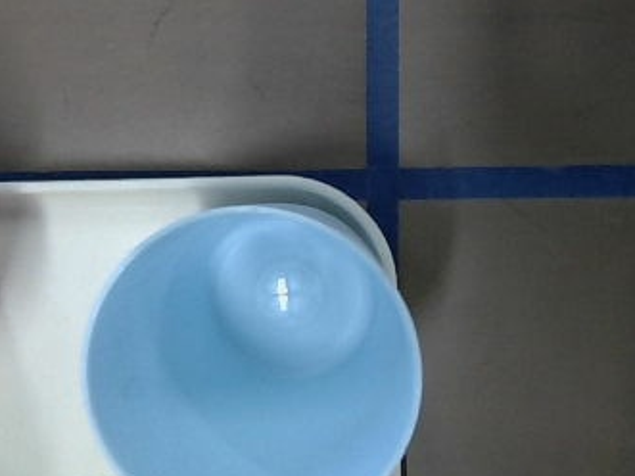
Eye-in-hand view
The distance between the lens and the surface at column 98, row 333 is 19.1 cm.
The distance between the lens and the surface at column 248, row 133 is 22.8 cm.
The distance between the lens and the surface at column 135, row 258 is 19.2 cm.
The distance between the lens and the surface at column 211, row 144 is 22.9 cm.
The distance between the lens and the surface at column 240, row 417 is 21.7 cm.
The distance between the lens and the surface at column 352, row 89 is 22.4 cm.
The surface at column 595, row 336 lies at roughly 23.3 cm from the camera.
